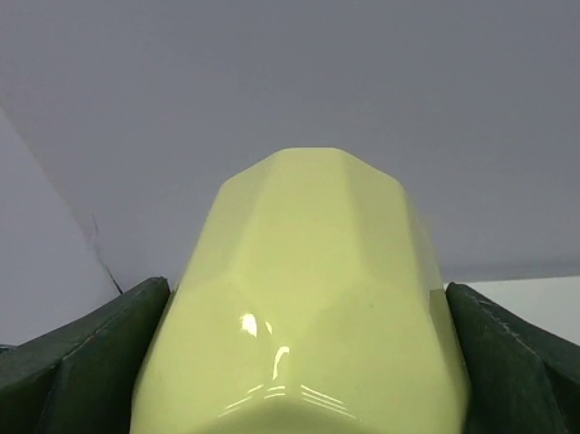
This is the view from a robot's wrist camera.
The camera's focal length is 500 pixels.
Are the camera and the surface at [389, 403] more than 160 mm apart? no
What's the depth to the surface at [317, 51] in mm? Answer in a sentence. I'd estimate 557 mm.
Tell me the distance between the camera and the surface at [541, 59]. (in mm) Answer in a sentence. The surface at [541, 59] sits about 523 mm away.
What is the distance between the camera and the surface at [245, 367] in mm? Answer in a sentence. The surface at [245, 367] sits about 86 mm away.
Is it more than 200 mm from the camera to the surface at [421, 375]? no
